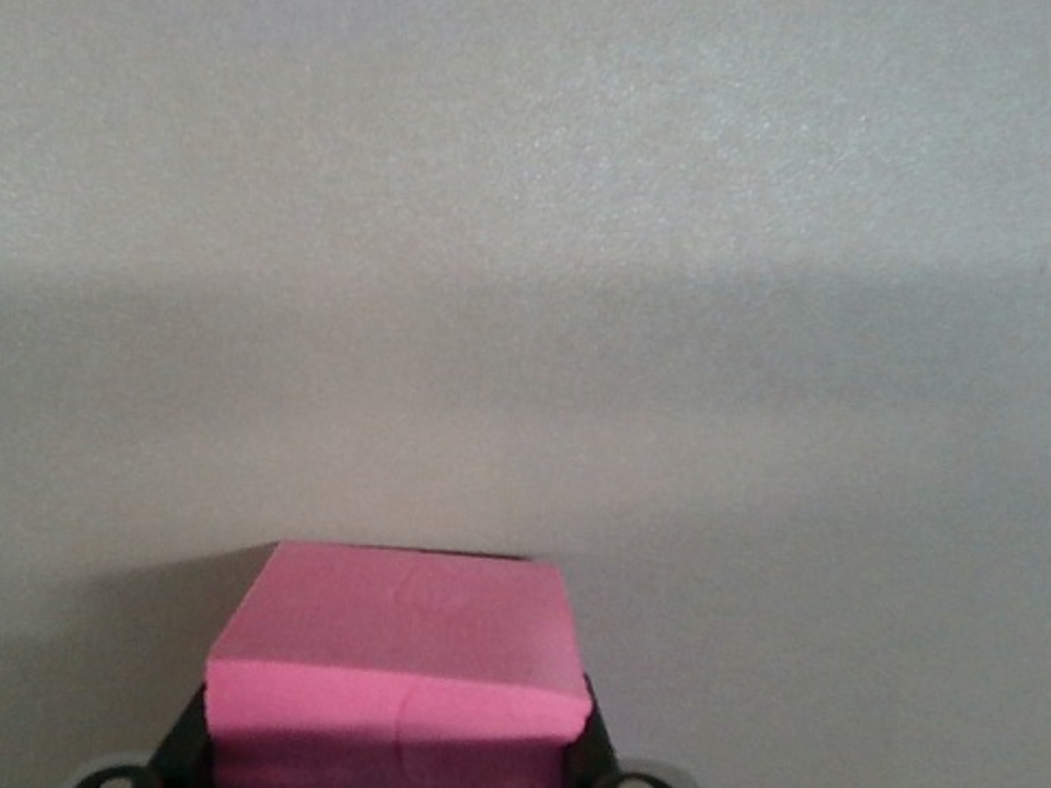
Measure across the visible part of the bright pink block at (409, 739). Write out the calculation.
Actual size ~ 5.4 cm
Edges: (215, 738), (569, 741)
Size in the image = sqrt((569 - 215)**2 + (741 - 738)**2) = 354 px
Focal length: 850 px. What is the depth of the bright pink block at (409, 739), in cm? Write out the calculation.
Distance from the camera = focal length * actual size / size in the image = 850 * 5.4 / 354 = 13.0 cm
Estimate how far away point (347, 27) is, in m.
0.162
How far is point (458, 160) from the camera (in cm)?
16.9
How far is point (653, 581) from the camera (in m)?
0.194
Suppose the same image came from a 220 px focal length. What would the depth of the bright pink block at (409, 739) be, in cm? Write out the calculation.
Distance from the camera = focal length * actual size / size in the image = 220 * 5.4 / 354 = 3.4 cm
